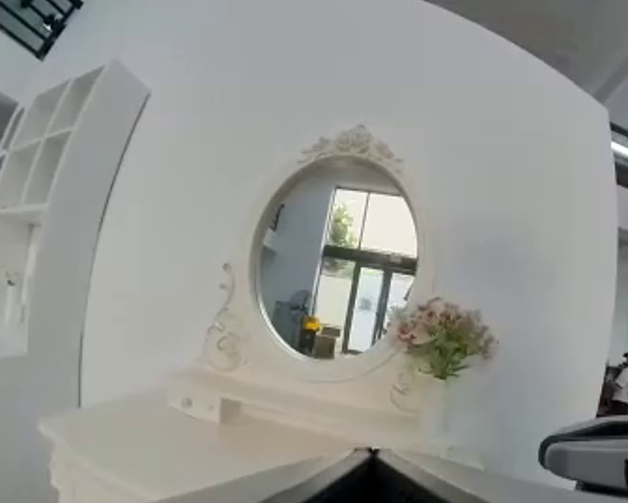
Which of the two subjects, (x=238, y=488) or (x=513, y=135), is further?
(x=513, y=135)

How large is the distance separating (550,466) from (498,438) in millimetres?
673

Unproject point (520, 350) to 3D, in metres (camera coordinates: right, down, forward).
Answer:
(0.557, 0.250, 0.603)

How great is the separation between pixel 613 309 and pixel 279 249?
1049 millimetres

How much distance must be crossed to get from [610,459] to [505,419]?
2.227ft

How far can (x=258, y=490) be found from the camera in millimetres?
60

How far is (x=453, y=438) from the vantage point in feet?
1.931

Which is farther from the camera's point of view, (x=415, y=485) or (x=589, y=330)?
(x=589, y=330)

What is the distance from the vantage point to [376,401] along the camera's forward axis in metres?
0.626

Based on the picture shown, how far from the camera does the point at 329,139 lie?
2.618 ft

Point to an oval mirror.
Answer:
(337, 266)

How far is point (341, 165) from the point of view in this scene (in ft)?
2.685

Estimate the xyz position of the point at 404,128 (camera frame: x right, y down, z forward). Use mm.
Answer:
(256, -379, 816)

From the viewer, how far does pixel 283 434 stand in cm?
59.5

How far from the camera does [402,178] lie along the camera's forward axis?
0.730 metres

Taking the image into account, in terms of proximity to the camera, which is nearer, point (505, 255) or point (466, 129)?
point (505, 255)

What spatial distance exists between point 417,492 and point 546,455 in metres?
0.154

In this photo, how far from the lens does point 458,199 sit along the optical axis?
28.89 inches
